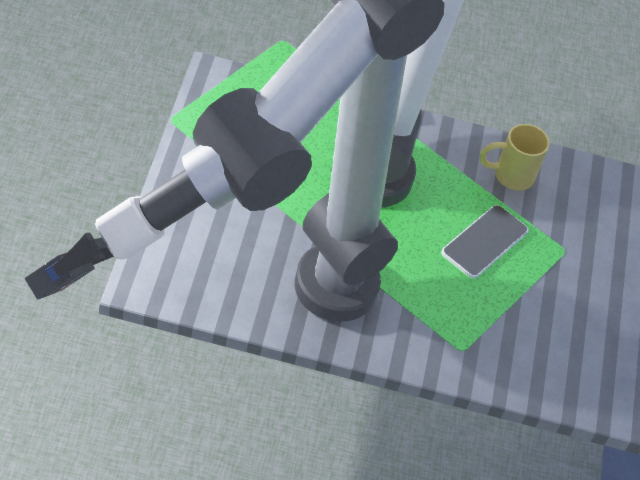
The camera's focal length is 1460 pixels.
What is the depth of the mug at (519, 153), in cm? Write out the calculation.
Actual size ≈ 10.0 cm
Edge pixels: (497, 176), (542, 131)
Size in pixels = √((542 - 497)² + (176 - 131)²) = 64 px
Distance = focal length × actual size / size in pixels = 1460 × 10.0 / 64 = 228.1 cm
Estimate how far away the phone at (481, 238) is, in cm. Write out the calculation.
Actual size ≈ 6.8 cm
Edge pixels: (470, 225), (499, 257)
Size in pixels = √((499 - 470)² + (257 - 225)²) = 43 px
Distance = focal length × actual size / size in pixels = 1460 × 6.8 / 43 = 230.9 cm
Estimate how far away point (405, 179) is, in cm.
224.8
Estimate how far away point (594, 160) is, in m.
2.384
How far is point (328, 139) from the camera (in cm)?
232.1
